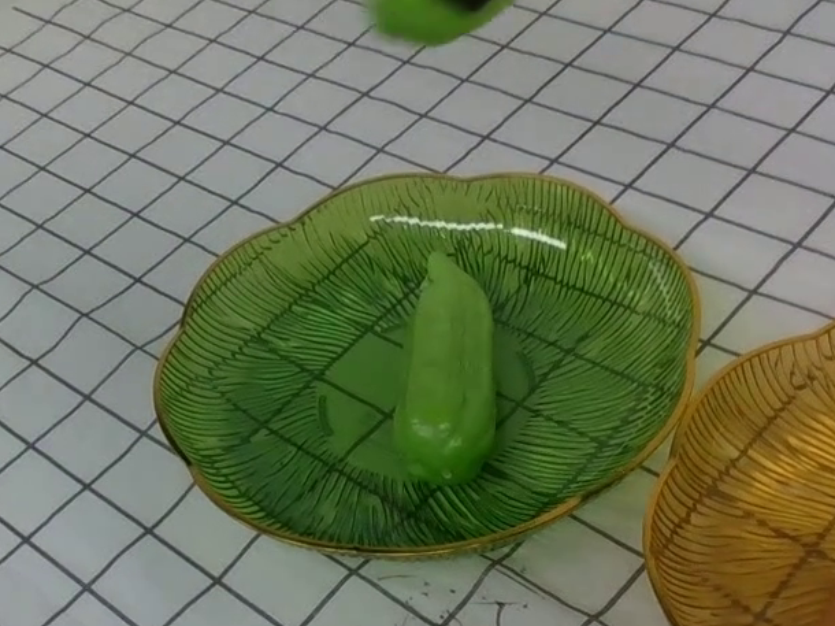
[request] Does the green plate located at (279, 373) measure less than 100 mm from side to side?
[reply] no
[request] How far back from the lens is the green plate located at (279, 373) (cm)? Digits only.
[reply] 63.6
